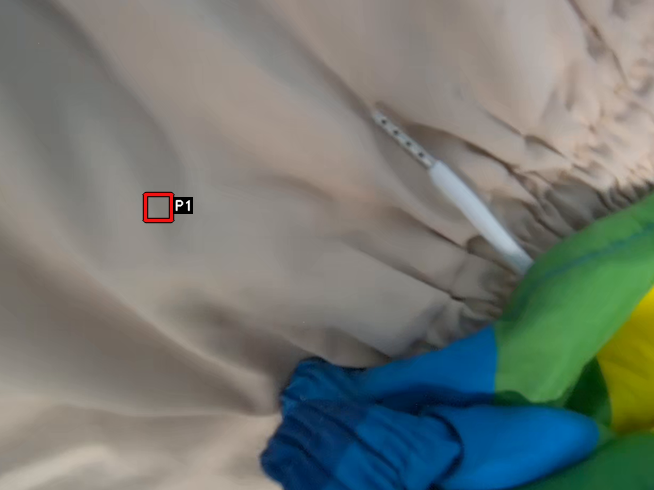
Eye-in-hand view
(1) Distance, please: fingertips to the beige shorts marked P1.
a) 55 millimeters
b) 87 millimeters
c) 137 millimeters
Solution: b) 87 millimeters
